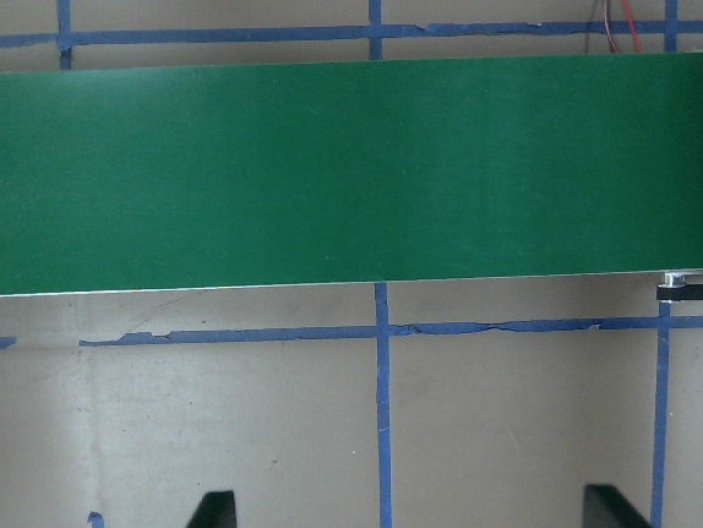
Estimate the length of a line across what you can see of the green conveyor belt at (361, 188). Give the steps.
True size ≈ 14.7 cm
Edges: (357, 62), (365, 279)
Size in the image = sqrt((365 - 357)^2 + (279 - 62)^2) = 217 px
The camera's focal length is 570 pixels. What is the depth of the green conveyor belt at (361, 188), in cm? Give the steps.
Depth = focal length * true size / size in the image = 570 * 14.7 / 217 = 38.6 cm
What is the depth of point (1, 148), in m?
0.388
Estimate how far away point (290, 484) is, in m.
0.489
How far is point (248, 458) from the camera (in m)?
0.485
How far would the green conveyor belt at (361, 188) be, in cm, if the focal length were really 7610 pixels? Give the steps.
Depth = focal length * true size / size in the image = 7610 * 14.7 / 217 = 515.5 cm
